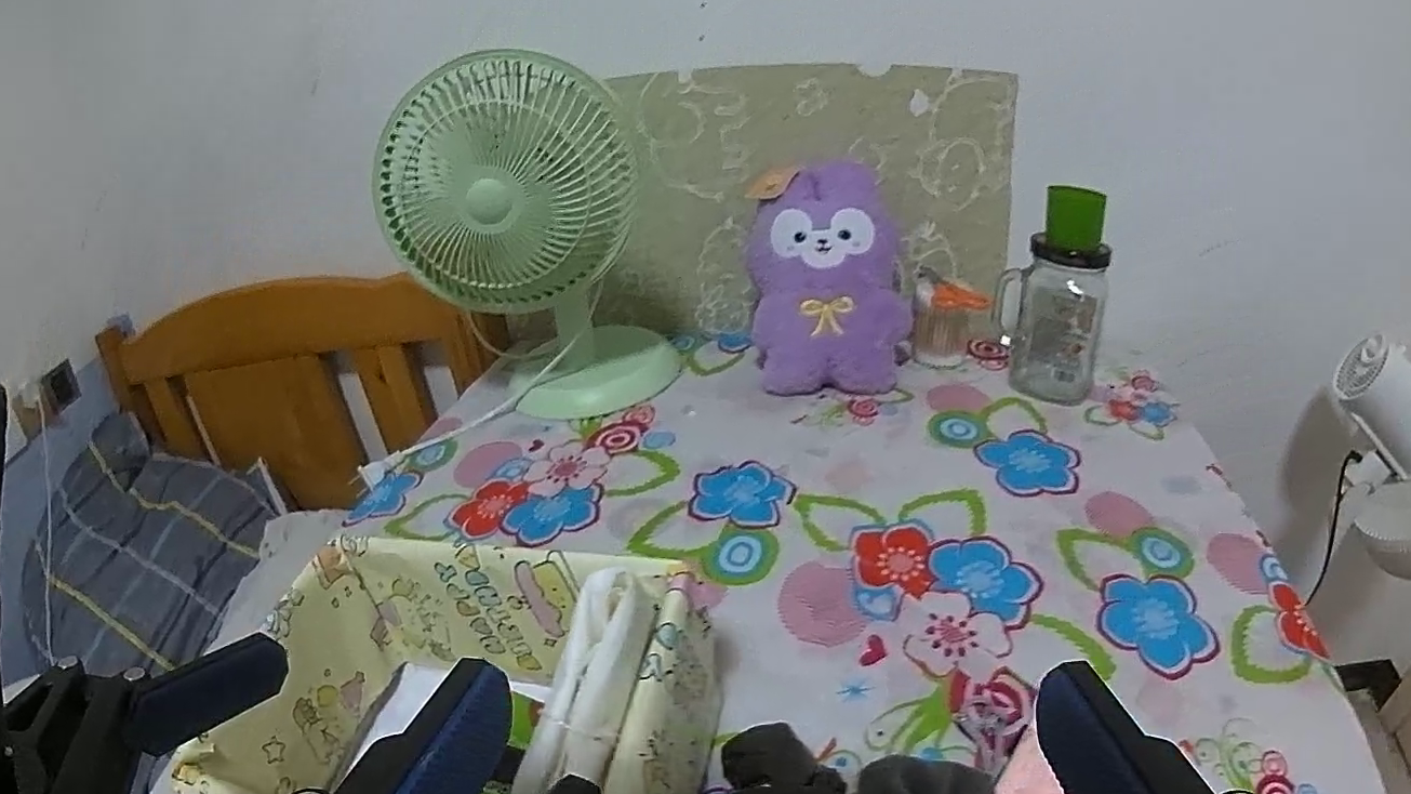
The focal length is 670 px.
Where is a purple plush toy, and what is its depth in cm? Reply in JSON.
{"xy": [822, 249], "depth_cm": 55.7}
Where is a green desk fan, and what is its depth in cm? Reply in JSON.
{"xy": [504, 161], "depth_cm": 41.1}
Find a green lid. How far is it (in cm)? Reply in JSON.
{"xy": [1075, 210], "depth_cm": 47.5}
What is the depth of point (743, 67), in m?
0.556
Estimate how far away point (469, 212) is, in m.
0.425
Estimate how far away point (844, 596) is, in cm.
38.2
